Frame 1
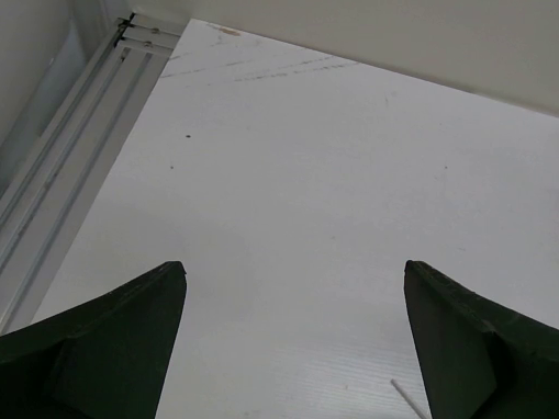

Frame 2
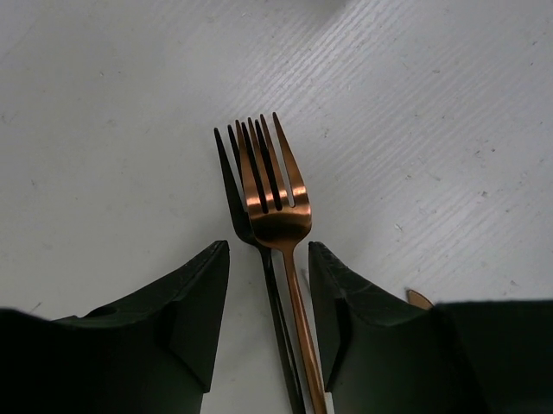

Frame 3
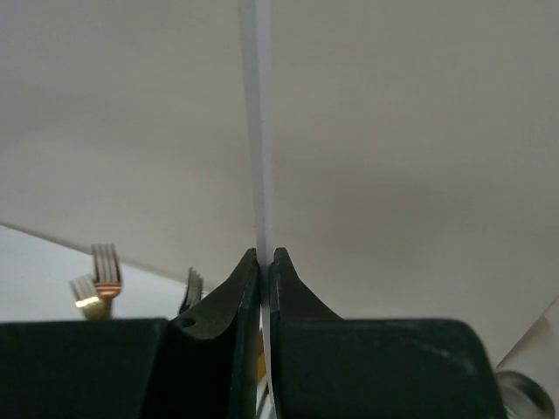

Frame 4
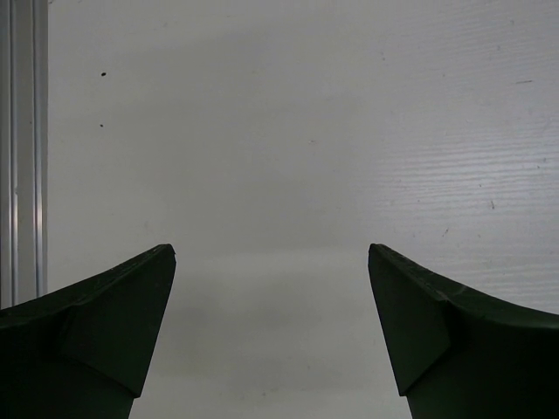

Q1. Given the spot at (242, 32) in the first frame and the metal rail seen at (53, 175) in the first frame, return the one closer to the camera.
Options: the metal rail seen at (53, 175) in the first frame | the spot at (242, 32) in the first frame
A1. the metal rail seen at (53, 175) in the first frame

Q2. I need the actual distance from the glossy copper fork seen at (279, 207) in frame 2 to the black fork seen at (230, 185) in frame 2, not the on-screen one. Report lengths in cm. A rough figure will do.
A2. 3cm

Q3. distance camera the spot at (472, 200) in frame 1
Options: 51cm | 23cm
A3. 51cm

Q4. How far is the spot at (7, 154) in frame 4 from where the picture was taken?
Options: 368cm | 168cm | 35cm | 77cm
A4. 35cm

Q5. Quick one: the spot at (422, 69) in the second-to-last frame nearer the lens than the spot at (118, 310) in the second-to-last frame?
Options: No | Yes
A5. Yes

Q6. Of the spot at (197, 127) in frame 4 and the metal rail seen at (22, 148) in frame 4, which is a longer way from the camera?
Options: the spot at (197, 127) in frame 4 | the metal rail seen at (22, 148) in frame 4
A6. the metal rail seen at (22, 148) in frame 4

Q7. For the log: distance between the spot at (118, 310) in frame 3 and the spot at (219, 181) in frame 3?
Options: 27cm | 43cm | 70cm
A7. 27cm

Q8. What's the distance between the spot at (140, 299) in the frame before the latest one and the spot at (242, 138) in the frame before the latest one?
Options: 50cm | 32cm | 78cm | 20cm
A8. 32cm

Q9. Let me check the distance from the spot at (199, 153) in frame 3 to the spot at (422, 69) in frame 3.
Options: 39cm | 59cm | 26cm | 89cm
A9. 26cm

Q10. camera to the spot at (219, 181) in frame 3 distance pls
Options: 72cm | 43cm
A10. 43cm

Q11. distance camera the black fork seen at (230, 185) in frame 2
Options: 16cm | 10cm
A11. 16cm

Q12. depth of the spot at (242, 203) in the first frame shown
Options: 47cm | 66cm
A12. 47cm

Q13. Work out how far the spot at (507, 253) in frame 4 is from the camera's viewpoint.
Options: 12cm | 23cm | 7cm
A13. 23cm

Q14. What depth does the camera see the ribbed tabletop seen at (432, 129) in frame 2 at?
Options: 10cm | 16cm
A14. 16cm

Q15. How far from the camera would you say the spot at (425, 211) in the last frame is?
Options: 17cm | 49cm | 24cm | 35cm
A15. 24cm

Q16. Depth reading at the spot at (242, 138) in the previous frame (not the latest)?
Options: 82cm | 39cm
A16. 39cm

